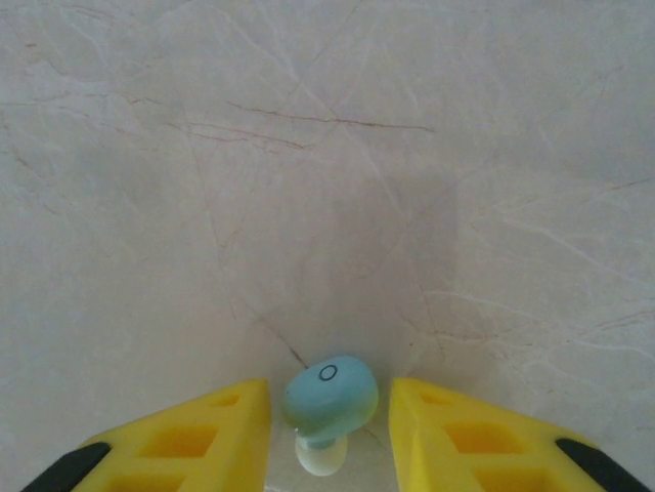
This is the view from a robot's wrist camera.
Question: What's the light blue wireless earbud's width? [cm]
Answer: 1.7 cm

